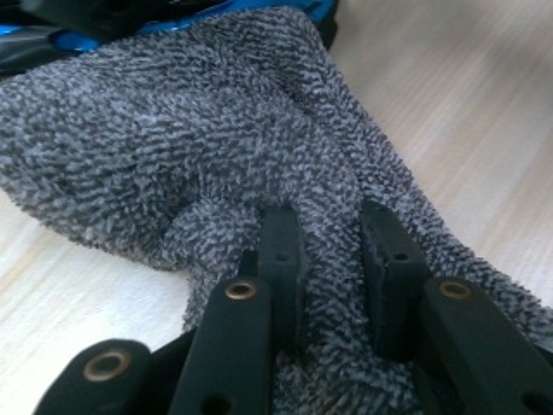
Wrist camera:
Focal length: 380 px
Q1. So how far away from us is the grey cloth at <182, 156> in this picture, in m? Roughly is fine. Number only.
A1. 0.09

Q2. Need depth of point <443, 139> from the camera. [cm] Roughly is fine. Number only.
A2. 14

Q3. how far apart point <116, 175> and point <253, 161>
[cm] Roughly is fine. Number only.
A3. 3

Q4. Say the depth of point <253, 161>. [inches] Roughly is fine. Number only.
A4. 4

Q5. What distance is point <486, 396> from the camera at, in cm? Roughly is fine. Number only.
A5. 5

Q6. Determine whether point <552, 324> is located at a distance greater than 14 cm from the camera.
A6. no

